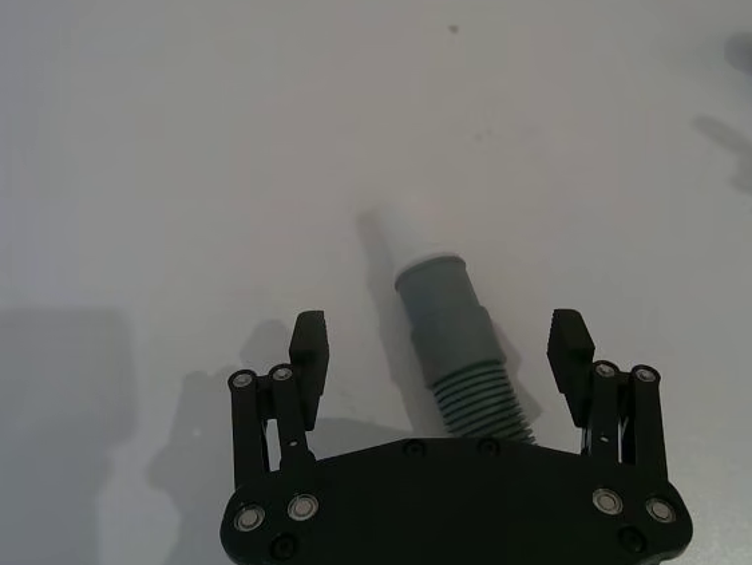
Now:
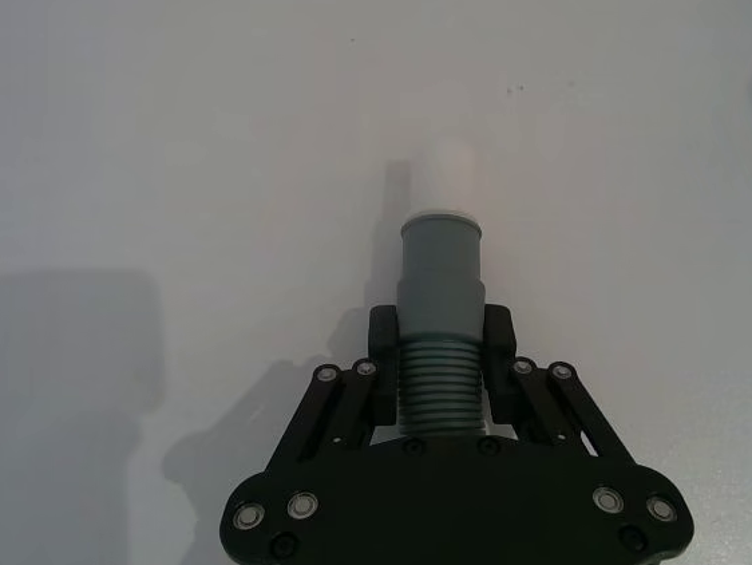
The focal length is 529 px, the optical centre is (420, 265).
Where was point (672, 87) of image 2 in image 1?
[623, 130]
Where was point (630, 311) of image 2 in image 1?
hidden
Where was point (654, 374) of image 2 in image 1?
hidden
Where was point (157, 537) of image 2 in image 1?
[142, 541]
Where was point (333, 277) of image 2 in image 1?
hidden
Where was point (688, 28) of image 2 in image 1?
[639, 76]
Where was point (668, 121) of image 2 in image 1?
[619, 160]
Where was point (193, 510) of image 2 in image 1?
[176, 516]
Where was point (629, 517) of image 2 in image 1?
on the gripper
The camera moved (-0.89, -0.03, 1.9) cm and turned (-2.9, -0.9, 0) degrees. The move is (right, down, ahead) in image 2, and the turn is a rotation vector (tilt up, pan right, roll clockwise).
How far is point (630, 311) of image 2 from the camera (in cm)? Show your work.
Same point in image 1: hidden, so can't triangulate
Estimated depth: about 19.2 cm
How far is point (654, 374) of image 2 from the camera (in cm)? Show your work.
Same point in image 1: hidden, so can't triangulate
Estimated depth: about 18.4 cm
